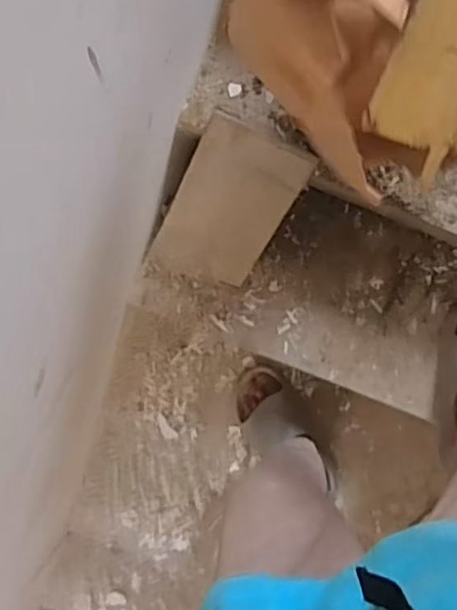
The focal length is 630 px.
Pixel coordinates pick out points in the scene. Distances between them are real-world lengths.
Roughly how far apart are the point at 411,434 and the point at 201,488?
0.470 m

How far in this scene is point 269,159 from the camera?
81.9 cm

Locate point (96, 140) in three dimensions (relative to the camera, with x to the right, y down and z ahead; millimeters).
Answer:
(-114, -144, 547)

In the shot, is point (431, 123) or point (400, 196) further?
point (400, 196)

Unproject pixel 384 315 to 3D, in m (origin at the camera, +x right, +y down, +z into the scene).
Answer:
(0.251, 0.014, 0.996)

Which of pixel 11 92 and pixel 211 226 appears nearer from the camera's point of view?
pixel 11 92

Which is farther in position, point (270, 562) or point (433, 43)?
point (270, 562)

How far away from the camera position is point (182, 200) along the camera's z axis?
2.961 feet

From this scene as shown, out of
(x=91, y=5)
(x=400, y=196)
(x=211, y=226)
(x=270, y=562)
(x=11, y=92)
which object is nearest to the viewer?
(x=11, y=92)

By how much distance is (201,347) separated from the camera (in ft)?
3.895

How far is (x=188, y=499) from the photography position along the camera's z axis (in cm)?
140.4

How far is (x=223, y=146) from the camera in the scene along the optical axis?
0.820 m

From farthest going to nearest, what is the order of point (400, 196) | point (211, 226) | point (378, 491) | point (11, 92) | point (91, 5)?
point (378, 491) > point (211, 226) > point (400, 196) > point (91, 5) > point (11, 92)

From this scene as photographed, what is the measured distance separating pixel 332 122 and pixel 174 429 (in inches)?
31.14

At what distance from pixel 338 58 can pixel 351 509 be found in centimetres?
89.0

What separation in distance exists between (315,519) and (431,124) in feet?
1.398

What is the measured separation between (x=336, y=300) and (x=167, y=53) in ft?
1.660

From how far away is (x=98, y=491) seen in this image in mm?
1396

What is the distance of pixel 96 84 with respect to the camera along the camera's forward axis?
48.8cm

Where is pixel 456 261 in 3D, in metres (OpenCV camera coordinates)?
(0.367, -0.070, 0.976)

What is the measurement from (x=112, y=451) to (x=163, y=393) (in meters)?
0.245

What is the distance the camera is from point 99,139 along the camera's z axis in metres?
0.553

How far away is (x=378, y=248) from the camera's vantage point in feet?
3.213
